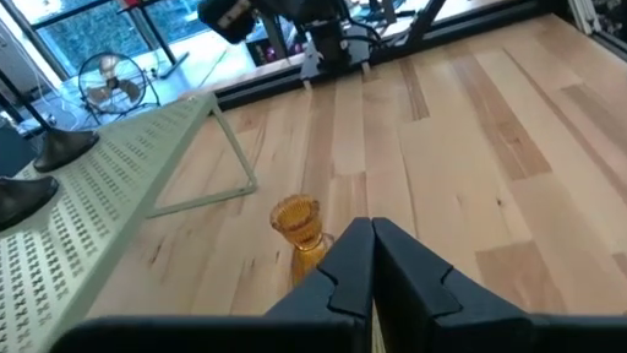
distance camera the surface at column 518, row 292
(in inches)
~11.4 inches.
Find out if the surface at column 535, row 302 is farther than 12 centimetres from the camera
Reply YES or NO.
YES.
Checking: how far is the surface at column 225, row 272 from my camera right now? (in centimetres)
~42.7 centimetres.
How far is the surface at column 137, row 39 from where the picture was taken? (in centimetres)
~448.6 centimetres.
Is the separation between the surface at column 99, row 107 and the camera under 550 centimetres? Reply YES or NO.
YES.
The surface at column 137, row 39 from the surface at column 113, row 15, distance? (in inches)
~12.9 inches.
